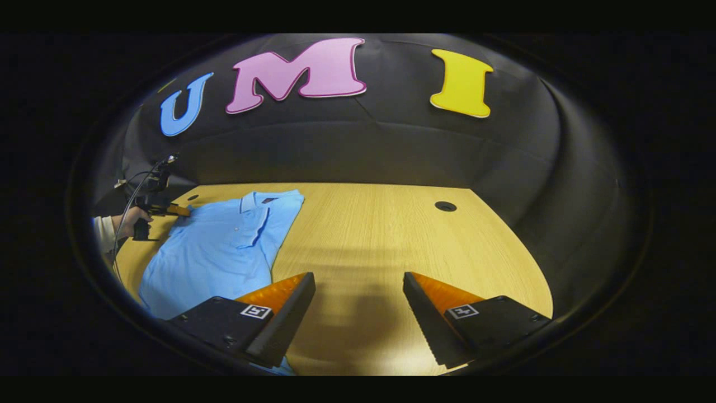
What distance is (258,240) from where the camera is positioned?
281mm

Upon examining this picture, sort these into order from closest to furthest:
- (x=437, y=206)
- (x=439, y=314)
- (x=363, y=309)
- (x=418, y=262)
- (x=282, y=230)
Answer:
(x=439, y=314)
(x=363, y=309)
(x=418, y=262)
(x=282, y=230)
(x=437, y=206)

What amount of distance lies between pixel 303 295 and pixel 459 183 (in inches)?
22.71

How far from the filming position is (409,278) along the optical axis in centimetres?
13.1

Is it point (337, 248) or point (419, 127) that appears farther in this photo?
point (419, 127)

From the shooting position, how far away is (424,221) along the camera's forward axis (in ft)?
1.143

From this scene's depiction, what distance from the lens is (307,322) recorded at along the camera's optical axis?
15.8 cm

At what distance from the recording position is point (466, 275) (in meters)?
0.212

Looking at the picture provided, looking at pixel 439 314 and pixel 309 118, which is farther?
pixel 309 118

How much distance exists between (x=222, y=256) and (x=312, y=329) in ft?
0.769

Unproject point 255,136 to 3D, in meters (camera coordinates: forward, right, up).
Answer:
(0.385, -0.316, 0.272)

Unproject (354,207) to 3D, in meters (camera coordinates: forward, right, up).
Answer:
(0.400, -0.009, 0.020)

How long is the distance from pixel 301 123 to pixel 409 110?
28.0cm

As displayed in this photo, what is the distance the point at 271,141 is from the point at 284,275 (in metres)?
0.424

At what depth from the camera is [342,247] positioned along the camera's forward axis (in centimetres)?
28.3

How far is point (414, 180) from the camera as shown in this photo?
50.5 cm

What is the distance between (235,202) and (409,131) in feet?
1.793

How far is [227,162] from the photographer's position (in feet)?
1.515

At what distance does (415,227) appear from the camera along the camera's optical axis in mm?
330

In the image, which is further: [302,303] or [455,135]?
[455,135]

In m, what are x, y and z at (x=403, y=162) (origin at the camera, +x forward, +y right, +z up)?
(0.455, 0.130, 0.171)

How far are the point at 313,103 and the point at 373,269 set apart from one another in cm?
43.4

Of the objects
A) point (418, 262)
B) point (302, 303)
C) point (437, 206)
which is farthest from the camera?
point (437, 206)
